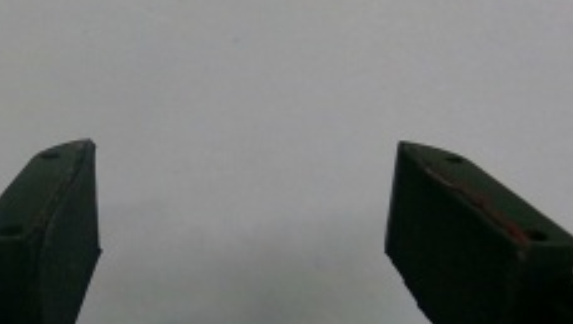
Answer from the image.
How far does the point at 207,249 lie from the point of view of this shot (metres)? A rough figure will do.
about 0.13 m
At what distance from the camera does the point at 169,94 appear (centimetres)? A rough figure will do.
about 16 cm
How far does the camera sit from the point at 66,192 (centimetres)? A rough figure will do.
about 8 cm
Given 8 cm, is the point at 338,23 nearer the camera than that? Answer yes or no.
no
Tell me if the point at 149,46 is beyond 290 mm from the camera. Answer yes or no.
no
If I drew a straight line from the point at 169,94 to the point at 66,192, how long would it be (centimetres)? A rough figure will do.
about 9 cm
